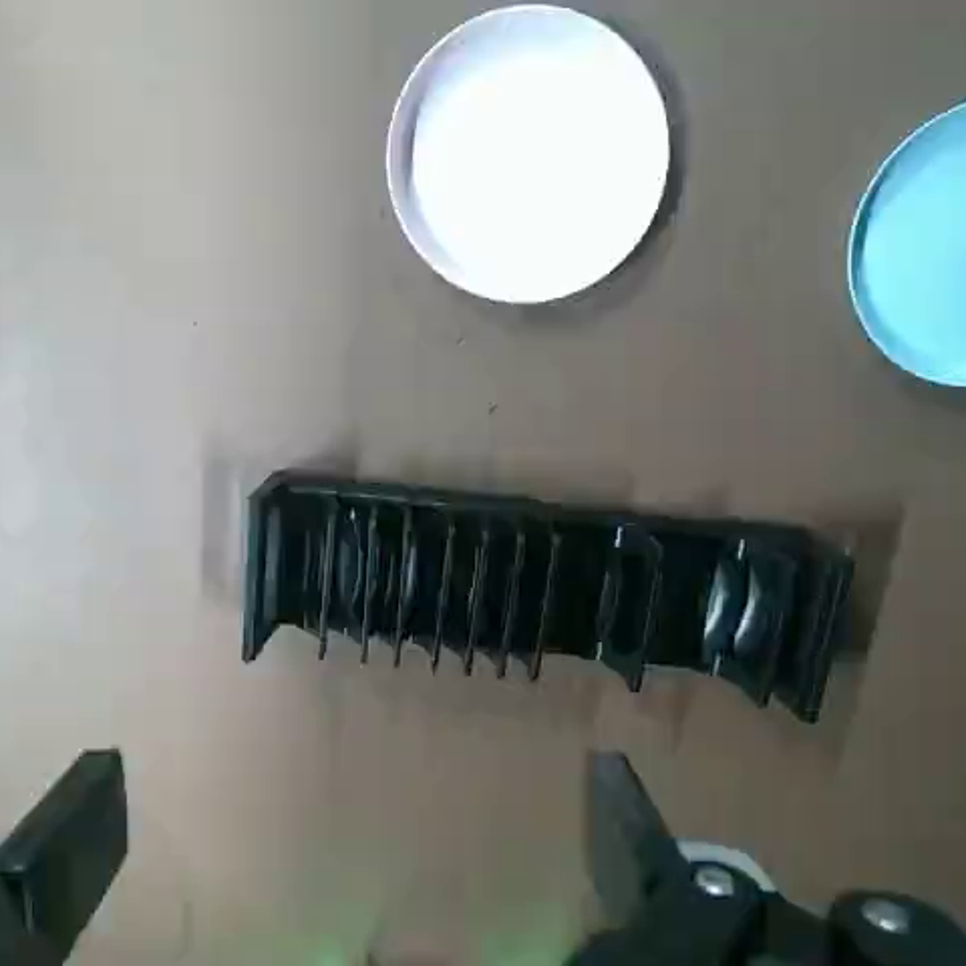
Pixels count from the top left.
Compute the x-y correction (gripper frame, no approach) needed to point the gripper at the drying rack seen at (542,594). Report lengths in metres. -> It's 0.107 metres to the right and 0.069 metres down in the gripper's frame.
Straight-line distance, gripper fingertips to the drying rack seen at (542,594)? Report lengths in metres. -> That's about 0.418 metres.
